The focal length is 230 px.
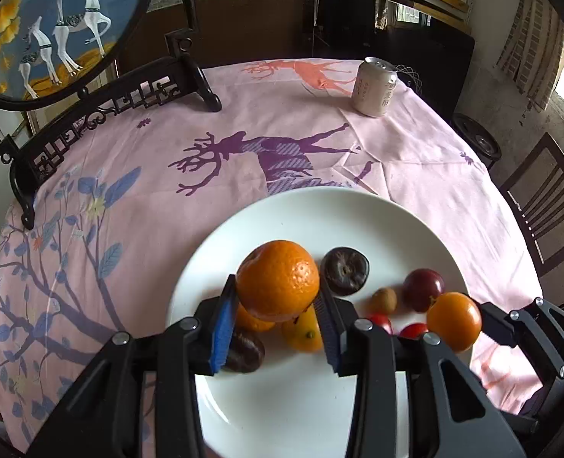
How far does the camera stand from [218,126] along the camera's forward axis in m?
0.296

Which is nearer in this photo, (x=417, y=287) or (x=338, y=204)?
(x=417, y=287)

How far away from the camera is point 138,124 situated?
11.97 inches

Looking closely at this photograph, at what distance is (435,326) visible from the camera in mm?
108

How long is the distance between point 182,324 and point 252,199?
0.168 metres

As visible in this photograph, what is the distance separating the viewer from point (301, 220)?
0.672 feet

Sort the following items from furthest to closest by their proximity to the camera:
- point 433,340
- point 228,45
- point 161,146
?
point 228,45 > point 161,146 > point 433,340

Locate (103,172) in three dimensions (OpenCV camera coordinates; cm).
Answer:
(-24.8, -7.6, 24.8)

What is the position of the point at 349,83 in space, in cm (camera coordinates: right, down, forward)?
(13.6, -28.4, 38.2)

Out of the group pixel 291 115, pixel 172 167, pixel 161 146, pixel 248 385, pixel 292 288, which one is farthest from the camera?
pixel 291 115

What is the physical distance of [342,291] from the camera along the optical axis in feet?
0.565

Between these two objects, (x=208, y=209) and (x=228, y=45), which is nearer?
(x=208, y=209)

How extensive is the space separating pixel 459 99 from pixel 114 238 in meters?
1.622

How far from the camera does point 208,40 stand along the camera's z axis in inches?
26.98

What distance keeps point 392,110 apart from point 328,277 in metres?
0.337

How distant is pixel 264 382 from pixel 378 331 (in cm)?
12.1

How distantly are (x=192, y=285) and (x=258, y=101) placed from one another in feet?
0.981

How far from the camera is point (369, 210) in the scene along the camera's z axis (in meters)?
0.206

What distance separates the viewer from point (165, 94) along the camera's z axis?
31.0cm

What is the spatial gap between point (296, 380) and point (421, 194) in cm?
24.3

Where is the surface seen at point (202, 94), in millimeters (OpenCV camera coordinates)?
(-127, -213, 313)

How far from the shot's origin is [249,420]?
132mm

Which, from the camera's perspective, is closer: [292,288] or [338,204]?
[292,288]
